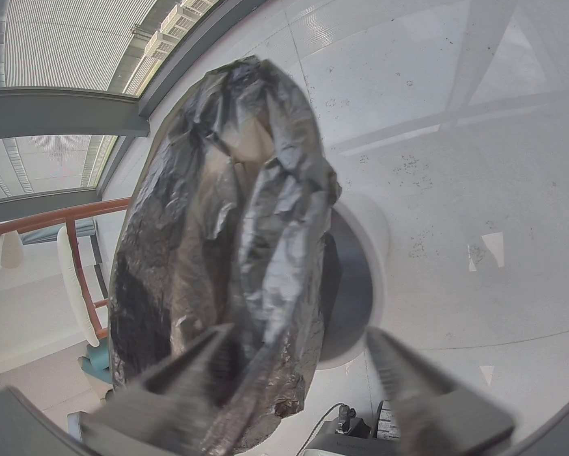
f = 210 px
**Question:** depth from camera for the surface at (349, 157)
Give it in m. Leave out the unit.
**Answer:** 0.377

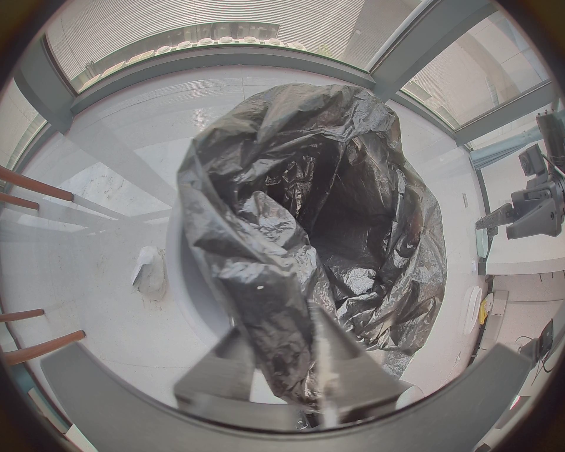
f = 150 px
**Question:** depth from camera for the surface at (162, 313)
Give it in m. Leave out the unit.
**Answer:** 0.265

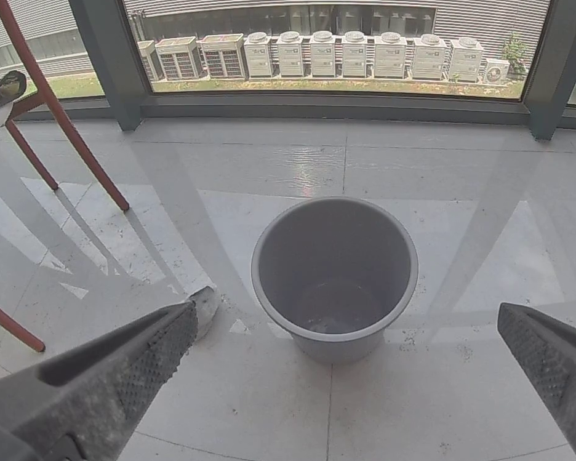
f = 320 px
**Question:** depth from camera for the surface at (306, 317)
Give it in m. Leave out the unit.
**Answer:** 0.639

